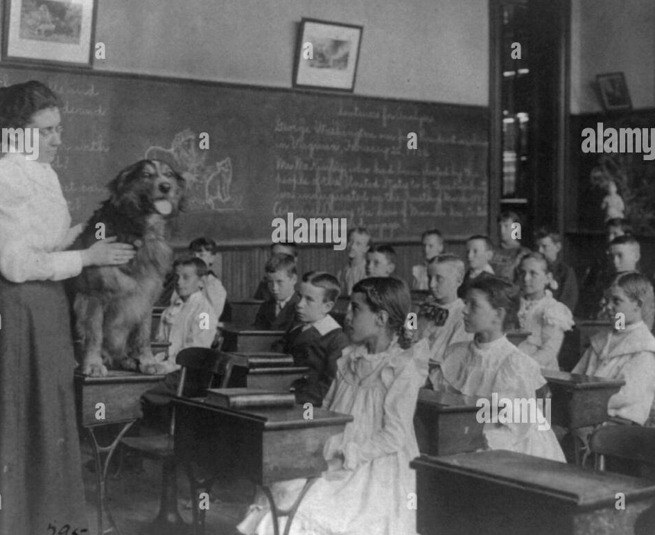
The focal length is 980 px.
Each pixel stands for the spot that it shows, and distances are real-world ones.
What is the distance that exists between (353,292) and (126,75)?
67.0 inches

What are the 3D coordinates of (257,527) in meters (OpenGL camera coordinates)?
(-0.24, -0.89, -3.32)

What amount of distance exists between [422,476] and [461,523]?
169mm

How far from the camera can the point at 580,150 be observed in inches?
208

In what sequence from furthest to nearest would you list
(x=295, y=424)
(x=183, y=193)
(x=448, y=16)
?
1. (x=448, y=16)
2. (x=183, y=193)
3. (x=295, y=424)

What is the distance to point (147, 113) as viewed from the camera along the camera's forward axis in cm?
449

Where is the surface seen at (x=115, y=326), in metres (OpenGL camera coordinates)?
(-0.78, -0.22, -3.56)

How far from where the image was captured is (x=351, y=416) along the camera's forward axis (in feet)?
10.6

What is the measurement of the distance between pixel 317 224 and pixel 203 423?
196 centimetres

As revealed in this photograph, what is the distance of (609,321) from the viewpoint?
4220 millimetres

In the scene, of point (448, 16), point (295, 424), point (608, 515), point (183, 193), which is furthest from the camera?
point (448, 16)

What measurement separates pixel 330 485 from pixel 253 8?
2.42m

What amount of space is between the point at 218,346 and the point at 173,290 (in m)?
0.34

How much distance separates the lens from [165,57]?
452cm

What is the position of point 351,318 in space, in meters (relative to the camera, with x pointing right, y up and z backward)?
(0.09, -0.18, -3.49)

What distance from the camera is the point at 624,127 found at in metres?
4.28

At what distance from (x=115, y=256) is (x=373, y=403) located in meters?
1.07

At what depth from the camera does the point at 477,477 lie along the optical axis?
2.61 metres

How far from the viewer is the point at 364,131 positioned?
5.05 metres

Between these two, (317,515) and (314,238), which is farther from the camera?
(314,238)

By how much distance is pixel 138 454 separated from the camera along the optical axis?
12.0 ft
